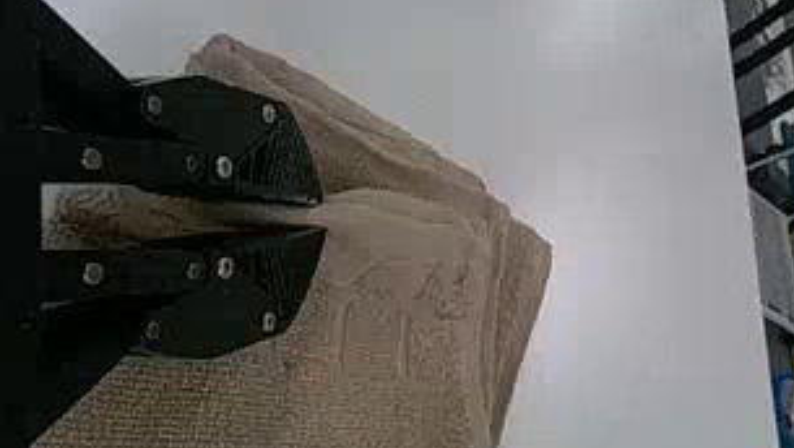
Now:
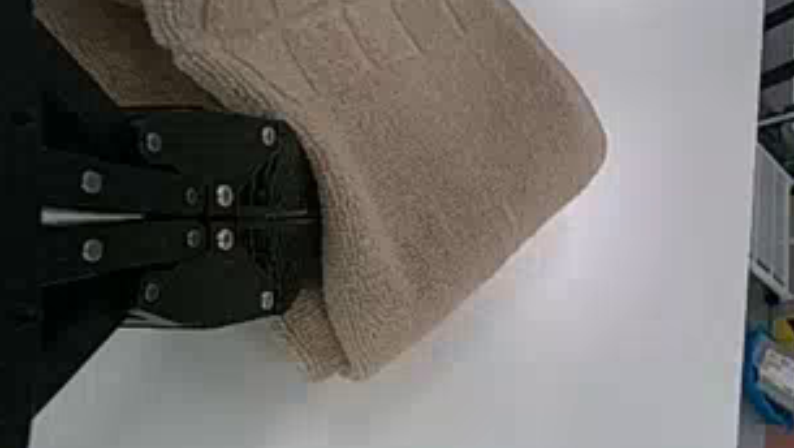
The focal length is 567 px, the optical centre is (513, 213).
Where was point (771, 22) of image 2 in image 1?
[741, 71]
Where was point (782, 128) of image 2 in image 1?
[769, 169]
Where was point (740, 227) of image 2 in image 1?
[752, 315]
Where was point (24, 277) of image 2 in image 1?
on the gripper
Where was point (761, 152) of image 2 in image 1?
[753, 195]
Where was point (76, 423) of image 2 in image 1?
out of view
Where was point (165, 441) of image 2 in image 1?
out of view
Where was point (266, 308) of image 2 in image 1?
on the gripper
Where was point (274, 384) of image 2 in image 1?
out of view
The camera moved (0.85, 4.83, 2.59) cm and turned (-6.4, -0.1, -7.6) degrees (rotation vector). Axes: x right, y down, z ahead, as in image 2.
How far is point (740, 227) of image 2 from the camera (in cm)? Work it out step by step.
Same point in image 1: (752, 315)
Lens distortion: small
With the camera's turn undone = (752, 315) rotated by (6.4, 0.1, 7.6) degrees = (738, 281)
Parallax in y = 281 - 227 = 54 px
Pixels from centre = 281 - 213 = 68 px
Depth = (focal length × move down - pixels from centre × move ahead) / parallax = (567 × 4.83 - 68 × 2.59) / 54 = (2738.61 - 176.12) / 54 = 2562.49 / 54 = 47.5 cm
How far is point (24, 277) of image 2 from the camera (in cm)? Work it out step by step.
Same point in image 1: it moves with the camera, so can't triangulate
Estimated depth ≈ 9.1 cm
